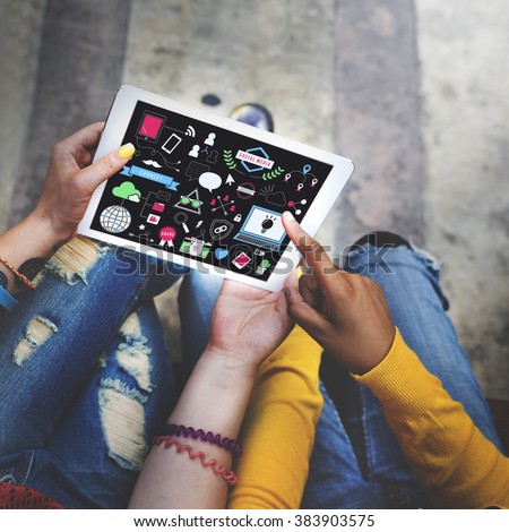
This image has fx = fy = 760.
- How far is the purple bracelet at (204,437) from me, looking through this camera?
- The purple bracelet at (204,437) sits about 66.7 centimetres away.
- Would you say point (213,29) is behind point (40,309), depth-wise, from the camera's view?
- yes
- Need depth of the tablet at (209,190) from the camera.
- The tablet at (209,190) sits about 70.9 centimetres away.
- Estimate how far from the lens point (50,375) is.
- It's about 69.9 centimetres away.
